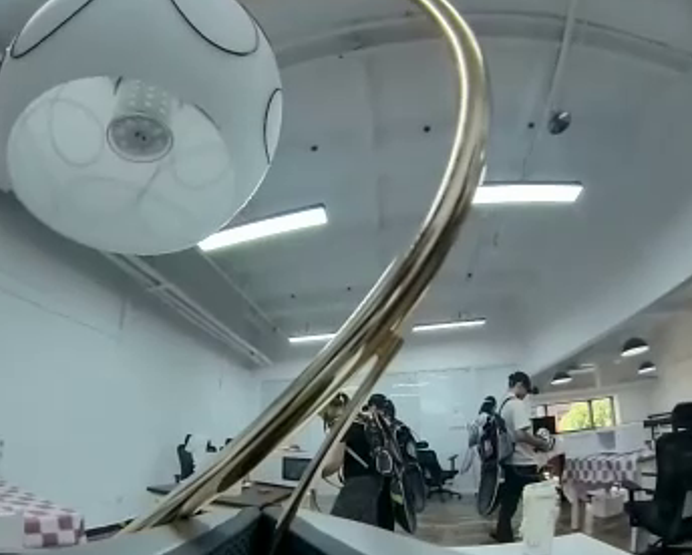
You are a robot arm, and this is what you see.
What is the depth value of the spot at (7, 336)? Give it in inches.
56.1 inches.
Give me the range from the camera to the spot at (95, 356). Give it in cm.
226.2 centimeters.
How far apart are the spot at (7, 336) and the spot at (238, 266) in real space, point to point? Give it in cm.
315.0 centimeters.
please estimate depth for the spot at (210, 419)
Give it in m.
3.943 meters.
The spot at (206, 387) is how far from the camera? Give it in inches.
158.9 inches.
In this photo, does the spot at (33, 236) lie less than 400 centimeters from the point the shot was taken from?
Yep.
